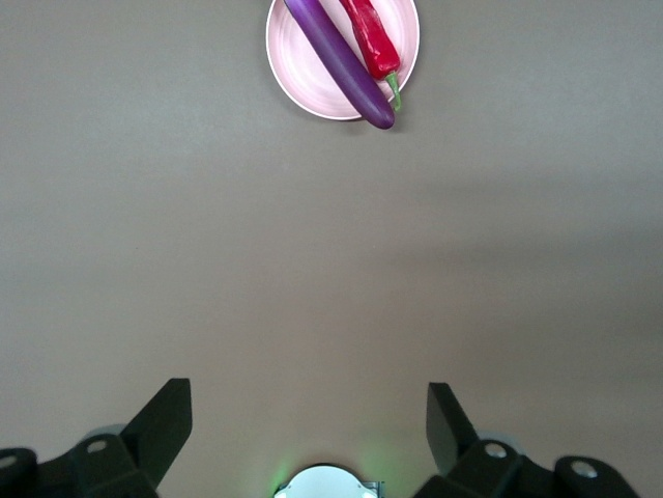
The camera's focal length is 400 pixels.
is the spot at pixel (538, 176) further away than 1000 millimetres from cam
=> No
is the spot at pixel (151, 476) further away than 240 millimetres from cam
=> No
is the spot at pixel (391, 222) further away than 300 millimetres from cam
=> Yes
is the spot at pixel (501, 117) further away than 250 millimetres from cam
=> Yes
is the spot at pixel (296, 223) further away than 1000 millimetres from cam
=> No
